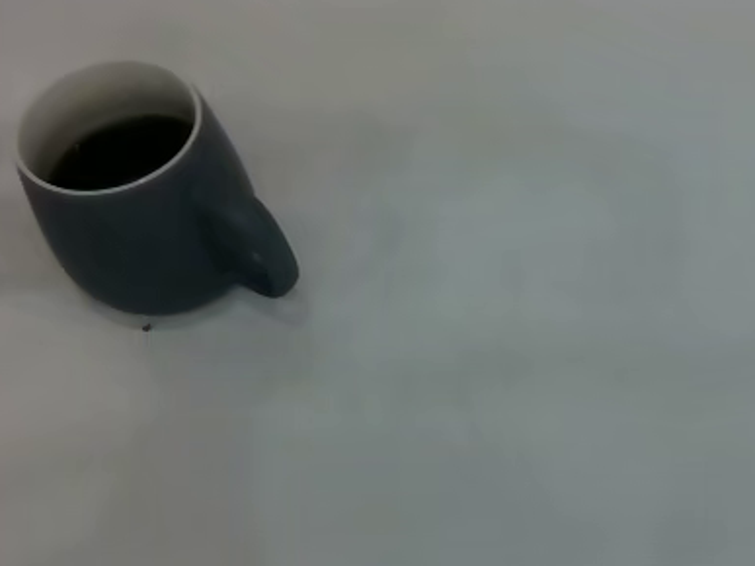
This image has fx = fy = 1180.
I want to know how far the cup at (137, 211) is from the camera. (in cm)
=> About 50.7 cm
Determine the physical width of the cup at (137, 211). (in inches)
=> About 3.7 in
